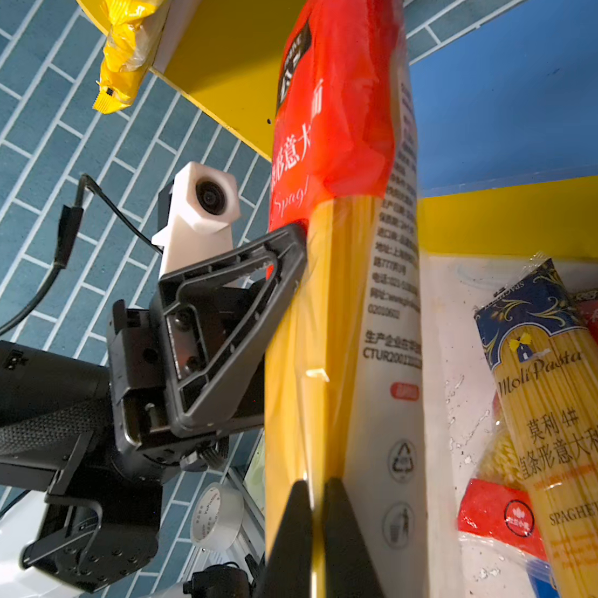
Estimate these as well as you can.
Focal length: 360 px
forward gap from the gripper tips along the gripper's axis to the dark-blue spaghetti pack @ <571, 427> (millimetres) = 117
the dark-blue spaghetti pack @ <571, 427> L/R of the jaws = right
